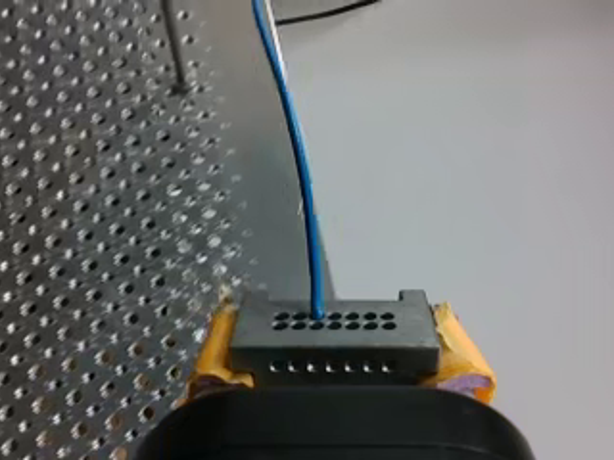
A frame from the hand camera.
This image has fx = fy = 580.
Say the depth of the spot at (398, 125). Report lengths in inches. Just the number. 17.1
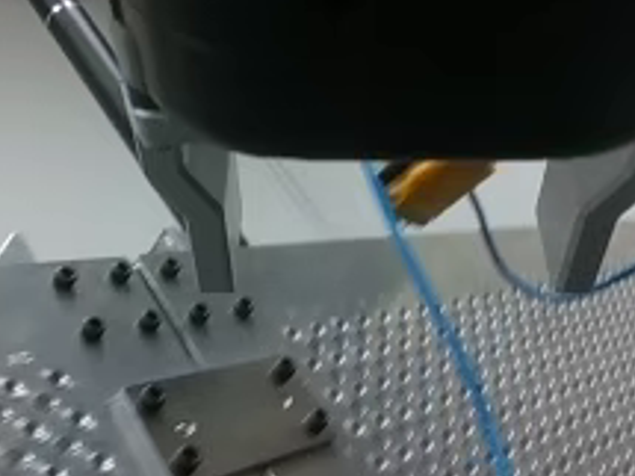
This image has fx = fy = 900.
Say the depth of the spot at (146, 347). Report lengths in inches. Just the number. 15.8
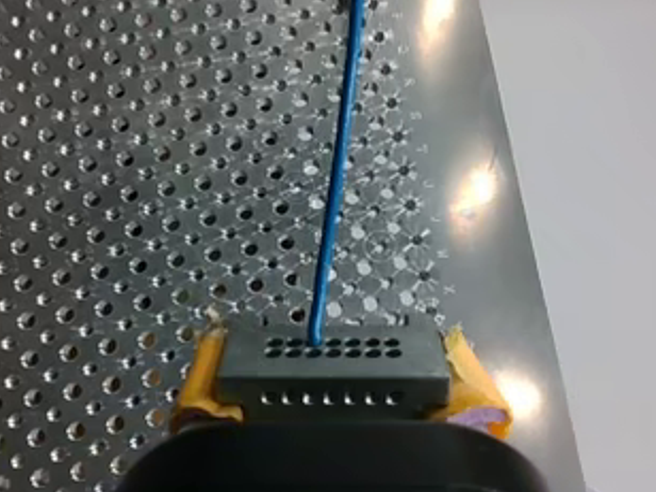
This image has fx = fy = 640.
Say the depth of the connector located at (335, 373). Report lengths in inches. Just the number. 4.2
